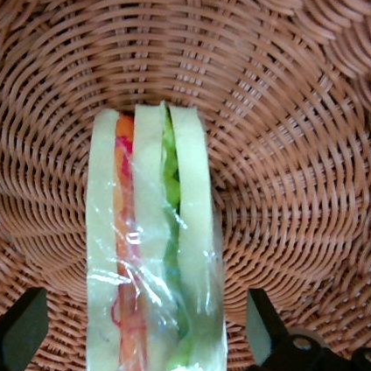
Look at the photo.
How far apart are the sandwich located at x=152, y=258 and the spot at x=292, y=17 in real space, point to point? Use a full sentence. The segment joining the sandwich located at x=152, y=258 and the spot at x=292, y=17 has a length of 108 millimeters.
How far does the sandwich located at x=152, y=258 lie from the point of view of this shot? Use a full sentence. The sandwich located at x=152, y=258 sits 127 millimeters from the camera.
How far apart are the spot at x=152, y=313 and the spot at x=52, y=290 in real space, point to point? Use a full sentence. As the crow flies, the spot at x=152, y=313 to the spot at x=52, y=290 is 143 millimeters.
